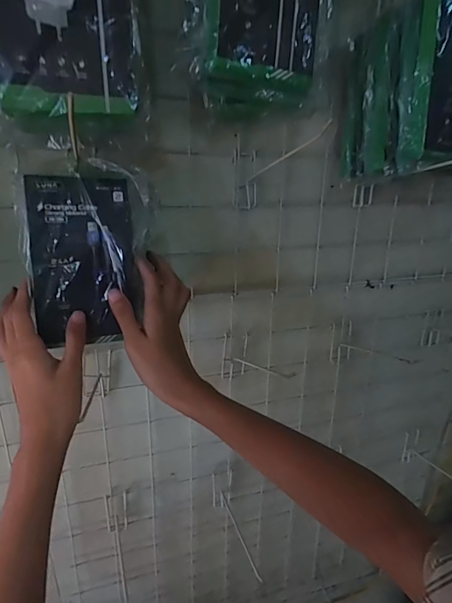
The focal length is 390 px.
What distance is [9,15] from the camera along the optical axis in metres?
0.272

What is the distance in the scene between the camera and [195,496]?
0.632 m

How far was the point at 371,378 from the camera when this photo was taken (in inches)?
25.68

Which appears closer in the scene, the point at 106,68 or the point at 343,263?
the point at 106,68

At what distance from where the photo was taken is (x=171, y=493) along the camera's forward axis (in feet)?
2.082

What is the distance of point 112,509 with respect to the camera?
58.8 cm

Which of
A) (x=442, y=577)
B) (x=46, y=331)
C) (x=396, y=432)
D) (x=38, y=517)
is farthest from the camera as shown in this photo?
(x=396, y=432)

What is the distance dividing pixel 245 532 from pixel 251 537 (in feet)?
0.045

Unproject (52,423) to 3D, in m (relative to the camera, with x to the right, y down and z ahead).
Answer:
(-0.138, 0.097, 0.315)

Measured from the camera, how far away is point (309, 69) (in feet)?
1.111

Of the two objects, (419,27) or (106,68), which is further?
(419,27)

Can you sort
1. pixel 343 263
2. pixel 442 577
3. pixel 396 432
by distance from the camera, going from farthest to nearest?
pixel 396 432 > pixel 343 263 > pixel 442 577

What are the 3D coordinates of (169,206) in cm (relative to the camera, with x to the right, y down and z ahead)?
(-6.8, -11.4, 47.3)

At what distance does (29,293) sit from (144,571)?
53.5cm

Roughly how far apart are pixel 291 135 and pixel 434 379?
51.8cm

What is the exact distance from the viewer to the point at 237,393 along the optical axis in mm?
616

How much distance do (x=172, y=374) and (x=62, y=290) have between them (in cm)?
12.7

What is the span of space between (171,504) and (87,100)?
59.0cm

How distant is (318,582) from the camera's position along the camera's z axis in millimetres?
816

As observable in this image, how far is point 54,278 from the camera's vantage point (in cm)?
35.7

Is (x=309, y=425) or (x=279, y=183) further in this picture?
(x=309, y=425)

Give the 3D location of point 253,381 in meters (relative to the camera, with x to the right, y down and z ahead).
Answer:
(0.042, 0.123, 0.607)

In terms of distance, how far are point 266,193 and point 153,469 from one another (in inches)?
17.43
